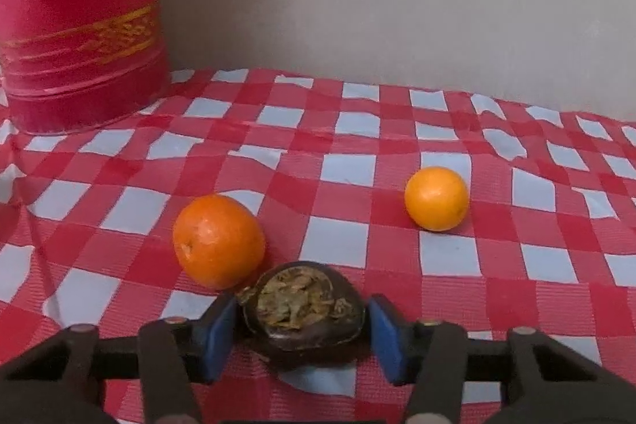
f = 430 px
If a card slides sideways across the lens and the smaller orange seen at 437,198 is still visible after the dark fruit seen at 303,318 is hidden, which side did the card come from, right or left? left
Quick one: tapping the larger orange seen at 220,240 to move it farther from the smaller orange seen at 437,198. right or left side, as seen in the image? right
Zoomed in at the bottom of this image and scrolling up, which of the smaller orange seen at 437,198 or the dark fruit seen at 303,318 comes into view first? the dark fruit
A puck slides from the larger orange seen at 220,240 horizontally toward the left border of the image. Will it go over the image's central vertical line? no
